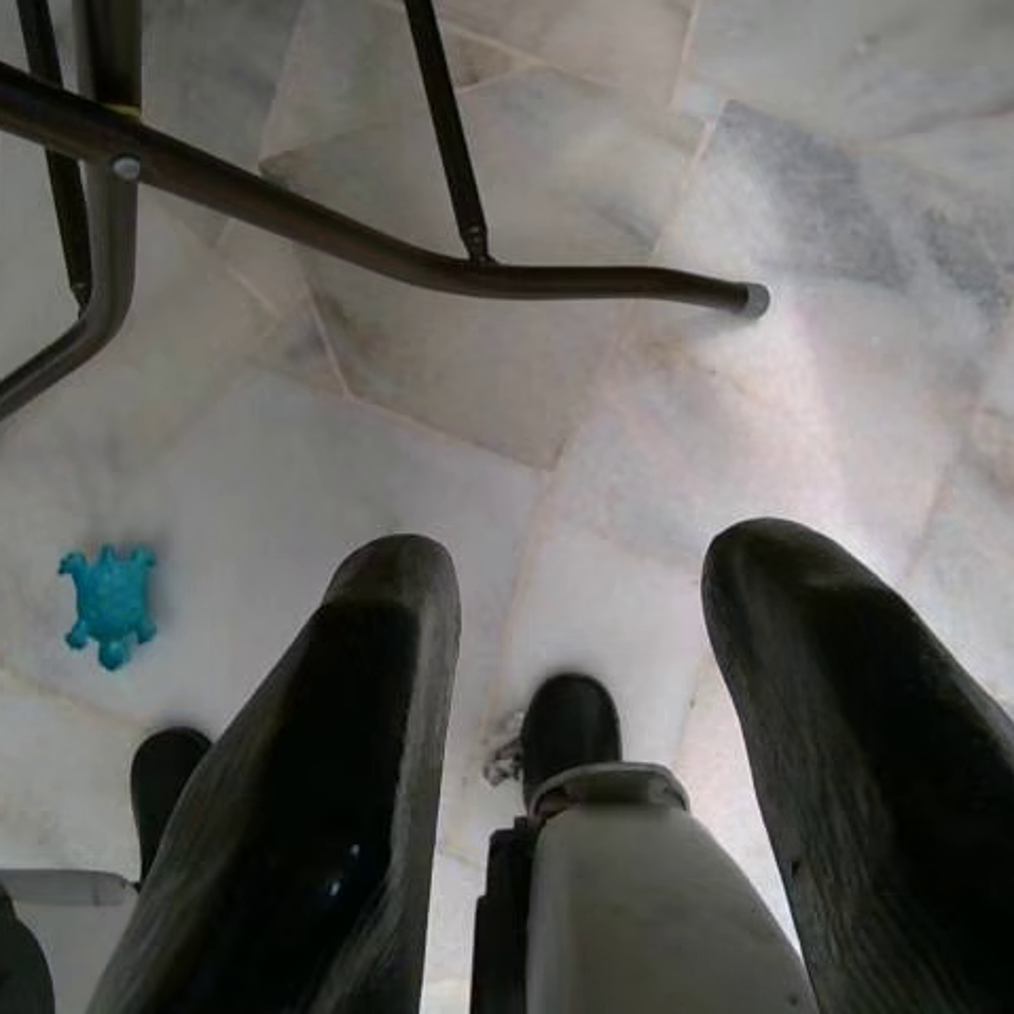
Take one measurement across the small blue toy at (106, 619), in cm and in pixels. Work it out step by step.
Physical size ≈ 9.2 cm
Endpoints: (106, 545), (106, 667)
Size in pixels = 667 - 545 = 122 px
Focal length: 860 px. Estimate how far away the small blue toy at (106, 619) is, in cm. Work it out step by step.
Distance from the camera = focal length × physical size / size in pixels = 860 × 9.2 / 122 = 64.9 cm
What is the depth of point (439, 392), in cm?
66.7
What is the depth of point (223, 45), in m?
0.71
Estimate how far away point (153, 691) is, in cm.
64.9
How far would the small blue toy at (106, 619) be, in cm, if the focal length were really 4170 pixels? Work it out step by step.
Distance from the camera = focal length × physical size / size in pixels = 4170 × 9.2 / 122 = 314.5 cm
